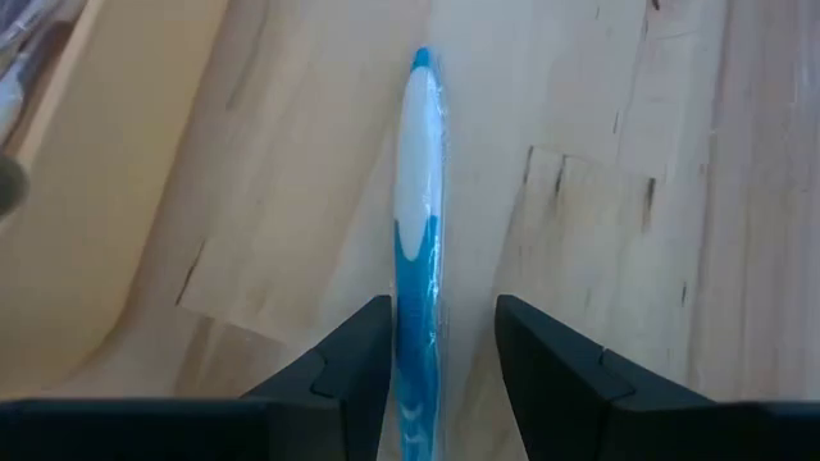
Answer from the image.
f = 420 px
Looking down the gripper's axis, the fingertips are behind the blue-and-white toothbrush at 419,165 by 2 cm.
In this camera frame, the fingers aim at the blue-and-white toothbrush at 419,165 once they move up.
